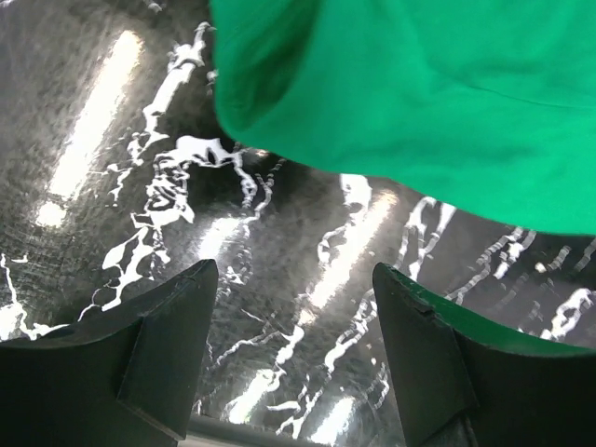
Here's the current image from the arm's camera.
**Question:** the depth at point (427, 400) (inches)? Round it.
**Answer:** 4

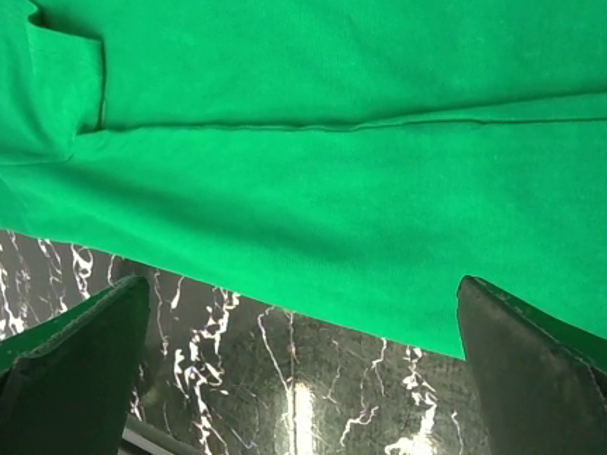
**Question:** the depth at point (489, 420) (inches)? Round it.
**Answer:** 5

